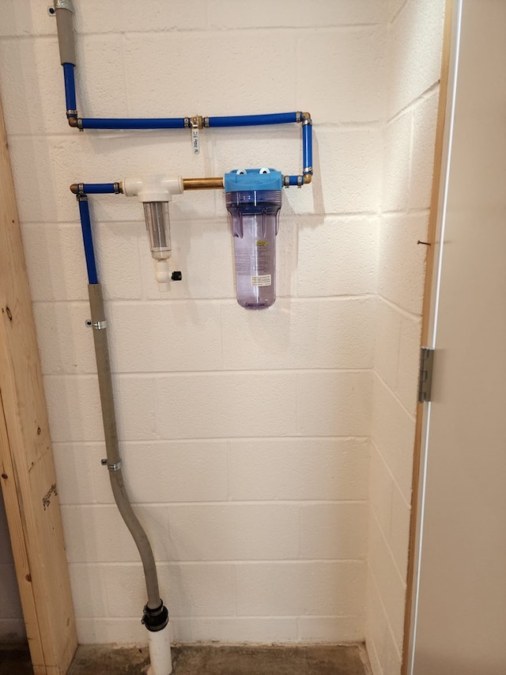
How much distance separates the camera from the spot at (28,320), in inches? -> 54.2 inches
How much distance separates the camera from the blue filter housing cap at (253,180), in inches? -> 48.4 inches
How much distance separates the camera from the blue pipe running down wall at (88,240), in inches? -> 51.9 inches
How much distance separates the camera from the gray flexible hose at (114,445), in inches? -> 56.3 inches
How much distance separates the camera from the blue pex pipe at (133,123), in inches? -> 49.8 inches
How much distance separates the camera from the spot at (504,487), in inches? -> 34.3 inches
